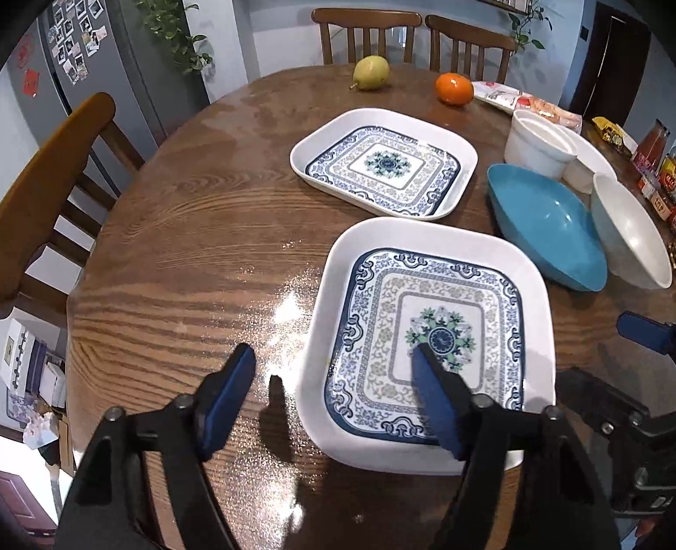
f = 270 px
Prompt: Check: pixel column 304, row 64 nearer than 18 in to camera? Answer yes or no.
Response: no

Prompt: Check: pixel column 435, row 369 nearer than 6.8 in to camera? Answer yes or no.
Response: yes

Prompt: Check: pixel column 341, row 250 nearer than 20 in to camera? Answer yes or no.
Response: yes

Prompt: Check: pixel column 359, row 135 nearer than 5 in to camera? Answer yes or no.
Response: no

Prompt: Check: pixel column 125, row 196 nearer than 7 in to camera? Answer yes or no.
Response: no

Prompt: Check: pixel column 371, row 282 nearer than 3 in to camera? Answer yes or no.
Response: no

